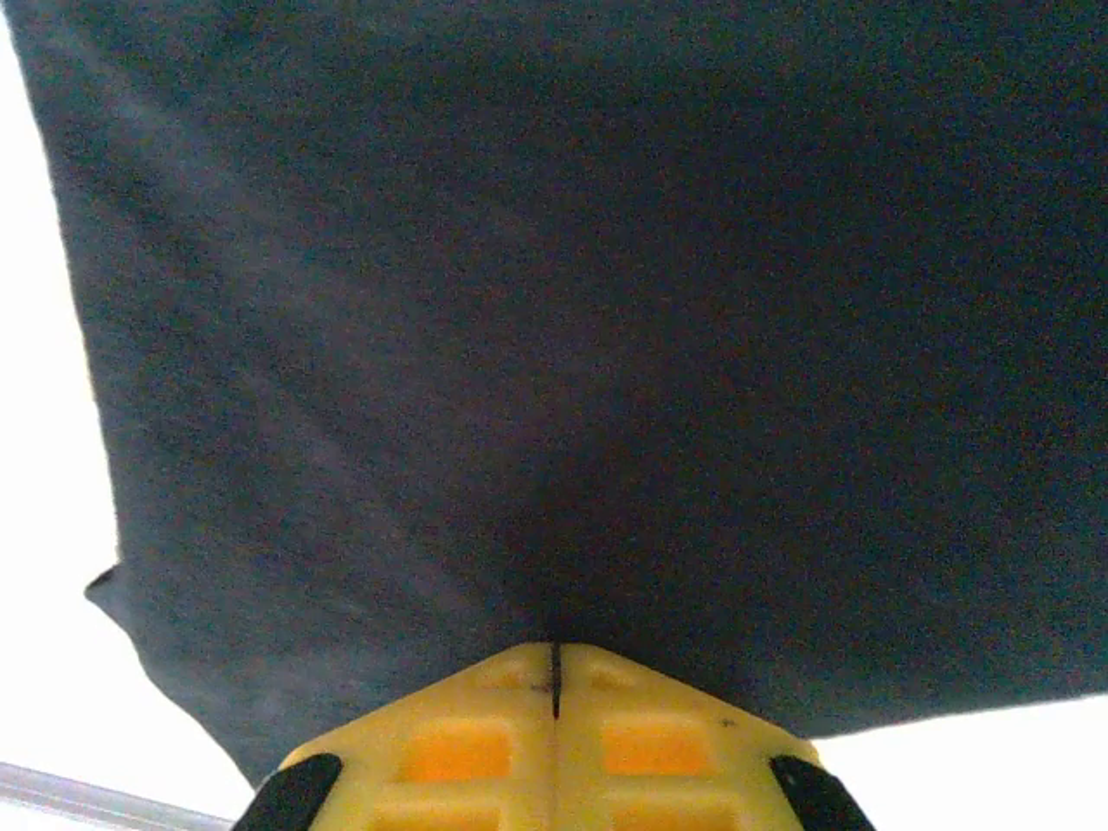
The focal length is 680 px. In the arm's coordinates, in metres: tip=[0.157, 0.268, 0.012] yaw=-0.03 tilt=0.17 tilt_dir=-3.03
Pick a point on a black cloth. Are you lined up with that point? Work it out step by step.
Black cloth: at (660, 333)
Spot straight below the gripper: (563, 657)
Error right in the picture: about 0.011 m
Error up in the picture: about 0.049 m
Picture right, in the arm's axes = (cos(yaw), sin(yaw)) = (cos(-0.03), sin(-0.03)) = (1.000, -0.030)
Picture up, in the arm's axes = (-sin(yaw), cos(yaw)) = (0.030, 1.000)
Move = error right * picture right + error up * picture up = 0.011 * (1.000, -0.030) + 0.049 * (0.030, 1.000) = (0.012, 0.049) m
Goal = tip + move = (0.157, 0.268) + (0.012, 0.049) = (0.169, 0.317) m
Length of the move = sqrt(0.012^2 + 0.049^2) = 0.050 m
Lined up (within 0.02 m)? 0.050 >= 0.02, so no
